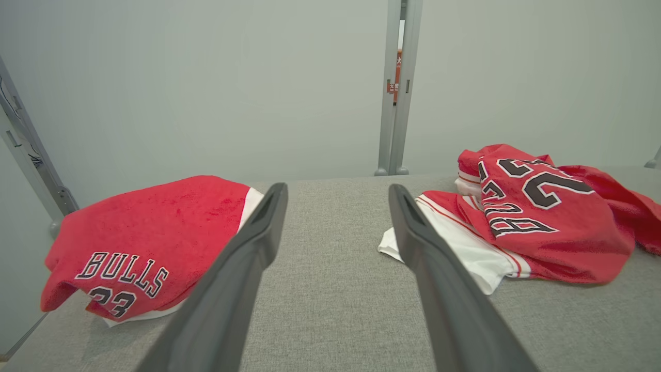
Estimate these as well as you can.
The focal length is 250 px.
Depth to the point at column 339, row 81, please. Answer in meters. Round it. Just the number.
0.65

depth of the point at column 235, row 249
Answer in meters. Round it. Just the number.
0.07

Estimate how far from the lens the point at column 387, row 71 is. Answer in meters. Round it. Just the number.
0.65

farther from camera: the point at column 490, row 75 or the point at column 556, row 354?
point at column 490, row 75

Give me the depth of the point at column 537, row 293. Answer in meters. Round it. Just the number.
0.23

Taking 0.7 metres as the threshold, is the point at column 252, row 190 beyond it from the camera? True or false?
False.

Based on this photo, what's the distance between the point at column 537, row 293 and the point at column 252, row 190? Answer in meters. Round it. Just the number.
0.32

